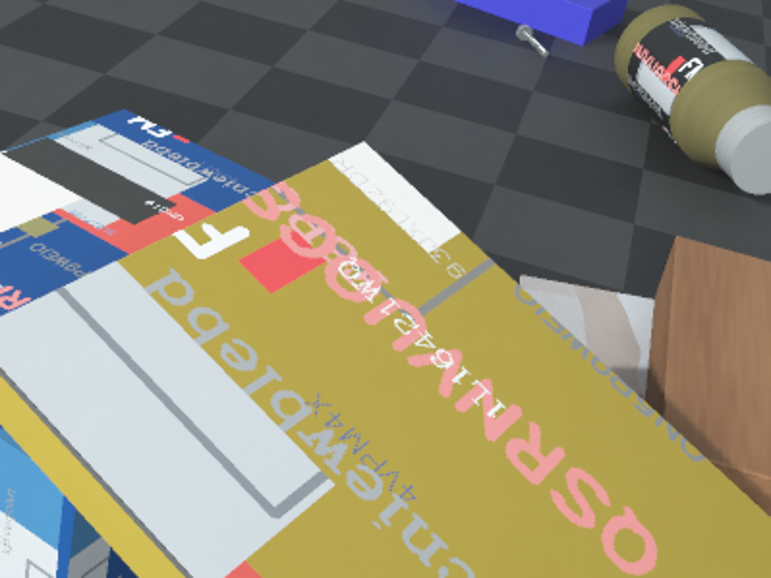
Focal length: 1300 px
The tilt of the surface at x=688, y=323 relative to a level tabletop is 0°.
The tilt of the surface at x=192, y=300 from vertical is 70°.
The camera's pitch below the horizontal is 31°.
